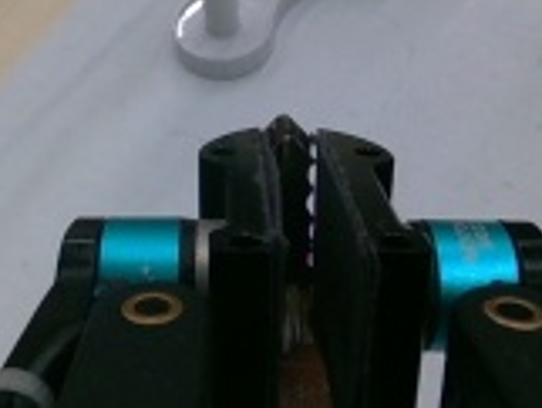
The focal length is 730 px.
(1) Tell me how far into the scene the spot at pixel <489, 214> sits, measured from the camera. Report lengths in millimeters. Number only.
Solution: 376
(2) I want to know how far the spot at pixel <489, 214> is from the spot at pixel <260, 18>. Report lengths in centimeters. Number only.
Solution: 16.7
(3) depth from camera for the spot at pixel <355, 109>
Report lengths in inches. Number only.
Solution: 16.1
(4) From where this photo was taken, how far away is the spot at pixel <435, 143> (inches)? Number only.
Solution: 15.6
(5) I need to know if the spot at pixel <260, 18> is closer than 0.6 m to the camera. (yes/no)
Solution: Yes
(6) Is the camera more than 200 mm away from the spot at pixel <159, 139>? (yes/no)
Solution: Yes
